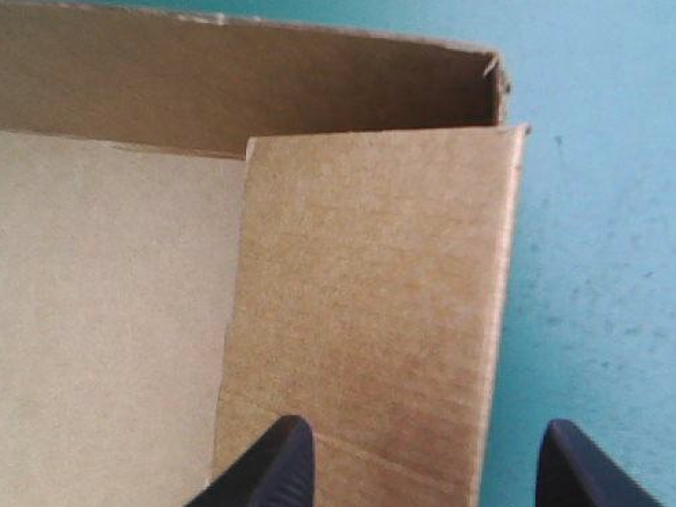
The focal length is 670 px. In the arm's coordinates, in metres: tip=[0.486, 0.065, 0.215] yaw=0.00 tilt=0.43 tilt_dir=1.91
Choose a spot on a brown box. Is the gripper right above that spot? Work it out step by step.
Brown box: pixel (150, 135)
Where the gripper would land: (471, 390)
Error right in the picture ≈ -0.123 m
Error up in the picture ≈ 0.094 m
Picture right, in the arm's axes = (cos(yaw), sin(yaw)) = (cos(0.00), sin(0.00)) = (1.000, 0.000)
Picture up, in the arm's axes = (-sin(yaw), cos(yaw)) = (0.000, 1.000)
Move = error right · picture right + error up · picture up = -0.123 · (1.000, 0.000) + 0.094 · (0.000, 1.000) = (-0.123, 0.094) m
Target = tip + move = (0.486, 0.065) + (-0.123, 0.094) = (0.363, 0.159) m
Length of the move = √((-0.123)² + 0.094²) = 0.155 m
Lined up (within 0.02 m)? 0.155 ≥ 0.02, so no
